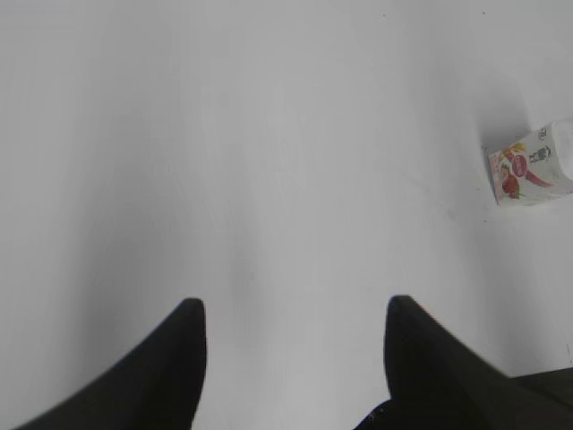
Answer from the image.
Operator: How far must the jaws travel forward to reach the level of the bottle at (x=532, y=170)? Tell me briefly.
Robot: The bottle at (x=532, y=170) is 25.8 centimetres ahead.
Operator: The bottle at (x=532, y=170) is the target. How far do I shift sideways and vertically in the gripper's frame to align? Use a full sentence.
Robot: It's 20.1 centimetres to the right and 3.4 centimetres down in the gripper's frame.
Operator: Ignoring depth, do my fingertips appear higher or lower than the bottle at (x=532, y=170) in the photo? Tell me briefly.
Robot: In the photo, the fingertips appear lower than the bottle at (x=532, y=170).
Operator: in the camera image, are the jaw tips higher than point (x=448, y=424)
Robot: Yes.
